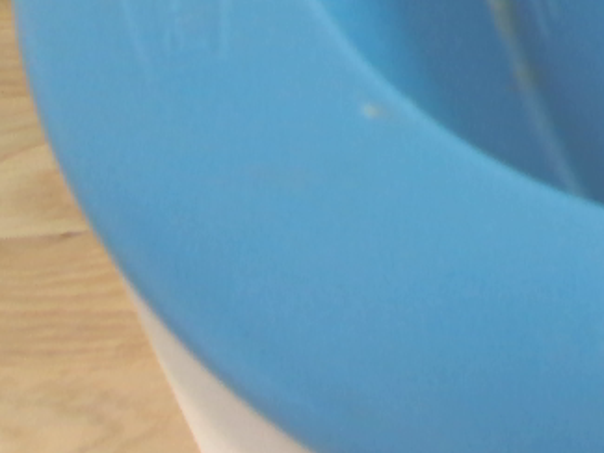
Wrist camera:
Check whether the distance from the camera to the surface at (25, 340) is below 20 inches. -> Yes
Give me the range from the camera to the surface at (17, 299). Answer in inches. Tell me briefly. -> 15.2 inches.
dist the surface at (105, 299) to the surface at (17, 299)? Answer in inches. Tell me briefly. -> Estimated: 1.1 inches.
Tell me the distance from the viewpoint to the surface at (38, 236). Answer in inches. Tell me briefly. -> Close to 15.6 inches.
